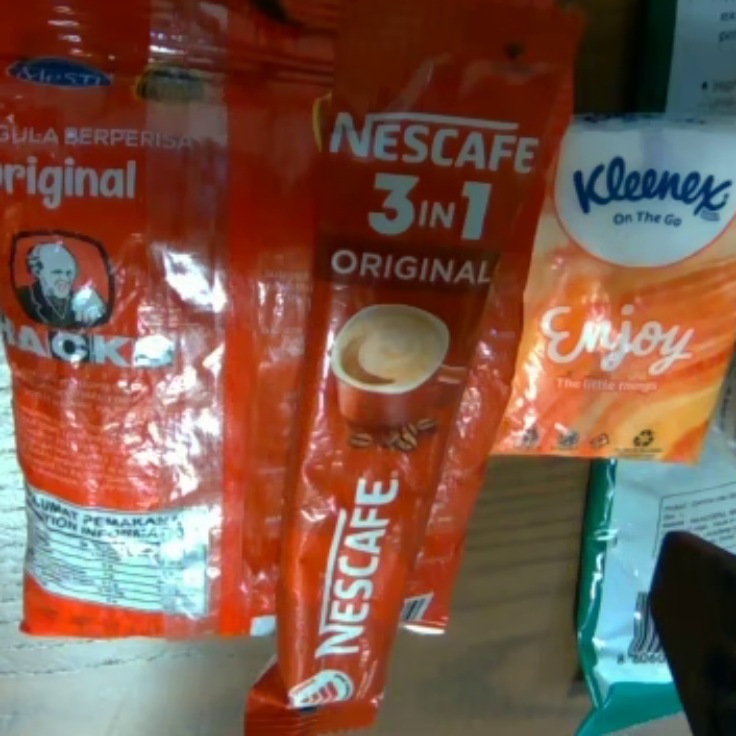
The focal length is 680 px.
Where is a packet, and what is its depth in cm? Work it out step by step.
Pixel: (668, 190)
Edge pixels: (589, 456), (687, 122)
Span in pixels = sqrt((687 - 589)**2 + (456 - 122)**2) = 348 px
Real span ~ 7.1 cm
Depth = focal length * real span / span in pixels = 680 * 7.1 / 348 = 13.9 cm
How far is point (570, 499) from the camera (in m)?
0.199
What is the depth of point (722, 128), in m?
0.127
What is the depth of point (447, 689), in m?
0.224
